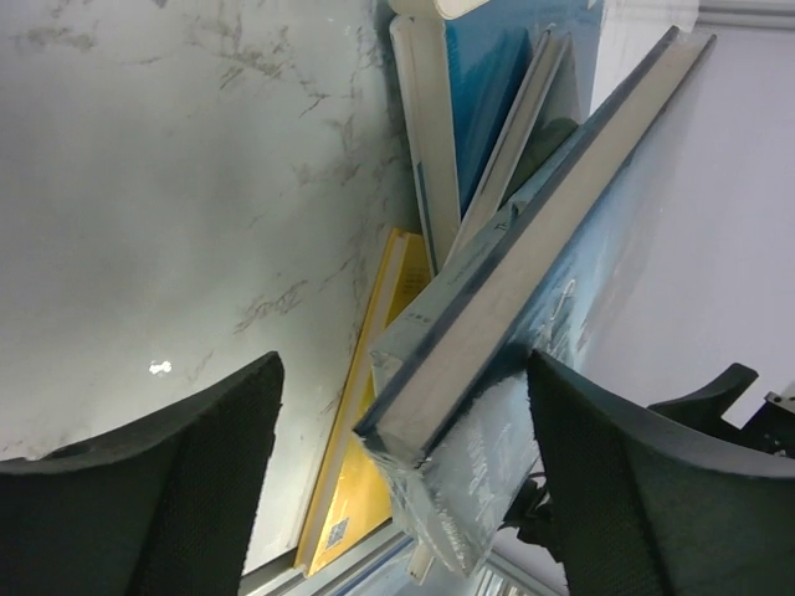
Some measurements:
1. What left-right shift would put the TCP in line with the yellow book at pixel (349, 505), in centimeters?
left 3.3
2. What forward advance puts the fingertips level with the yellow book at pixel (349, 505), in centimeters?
1.3
